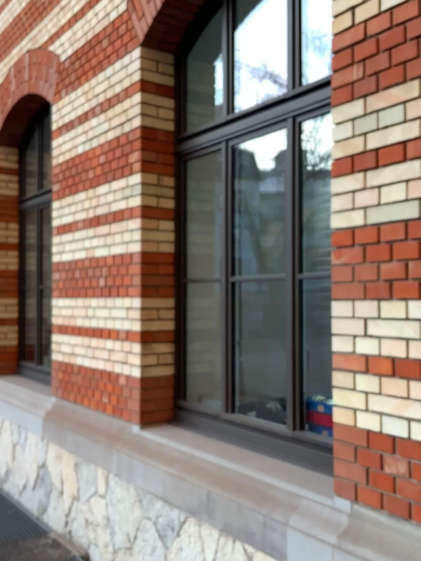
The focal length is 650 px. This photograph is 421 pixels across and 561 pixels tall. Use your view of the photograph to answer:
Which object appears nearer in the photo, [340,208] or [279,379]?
[340,208]

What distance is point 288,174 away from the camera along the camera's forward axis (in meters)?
3.23

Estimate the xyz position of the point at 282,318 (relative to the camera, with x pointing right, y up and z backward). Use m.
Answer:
(0.36, -0.19, -3.25)

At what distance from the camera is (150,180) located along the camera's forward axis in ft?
13.7

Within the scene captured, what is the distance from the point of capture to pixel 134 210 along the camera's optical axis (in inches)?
167

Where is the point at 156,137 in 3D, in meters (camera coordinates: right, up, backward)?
(-0.34, 0.91, -4.15)

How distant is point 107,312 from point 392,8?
2.79m

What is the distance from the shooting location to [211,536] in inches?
125

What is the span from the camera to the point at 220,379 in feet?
14.3

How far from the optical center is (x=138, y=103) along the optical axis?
4.21 metres

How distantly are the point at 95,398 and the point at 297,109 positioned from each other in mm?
2506

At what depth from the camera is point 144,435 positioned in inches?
154

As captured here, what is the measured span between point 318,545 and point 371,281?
104cm

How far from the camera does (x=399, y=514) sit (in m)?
2.32

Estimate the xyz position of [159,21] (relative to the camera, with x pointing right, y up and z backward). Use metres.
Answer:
(-0.31, 1.56, -3.94)

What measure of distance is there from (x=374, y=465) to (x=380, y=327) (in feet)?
1.70

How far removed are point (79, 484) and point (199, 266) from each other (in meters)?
1.68

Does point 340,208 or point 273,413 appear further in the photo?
point 273,413

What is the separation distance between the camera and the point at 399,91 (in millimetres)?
2332

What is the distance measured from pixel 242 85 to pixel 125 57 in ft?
2.96
